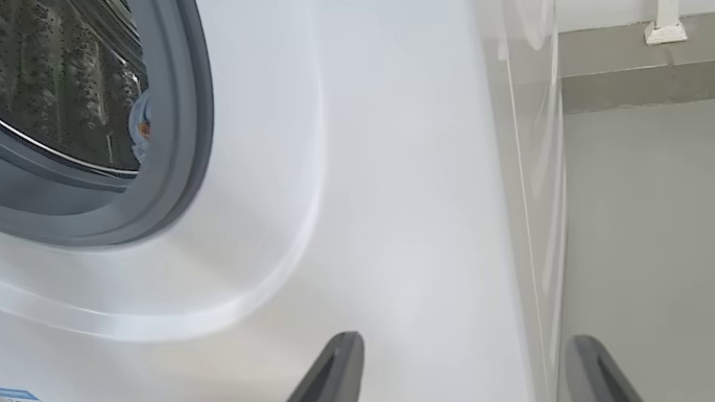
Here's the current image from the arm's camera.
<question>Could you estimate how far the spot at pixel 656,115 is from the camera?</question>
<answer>Roughly 830 mm.</answer>
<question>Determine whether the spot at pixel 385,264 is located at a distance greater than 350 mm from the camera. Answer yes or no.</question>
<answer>No.</answer>
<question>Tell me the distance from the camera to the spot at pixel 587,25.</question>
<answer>Its depth is about 974 mm.</answer>
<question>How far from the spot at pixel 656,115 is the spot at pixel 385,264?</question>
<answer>Just about 765 mm.</answer>
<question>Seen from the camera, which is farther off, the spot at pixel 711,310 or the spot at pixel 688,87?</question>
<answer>Looks like the spot at pixel 688,87.</answer>
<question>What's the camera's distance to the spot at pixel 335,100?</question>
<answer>About 230 mm.</answer>
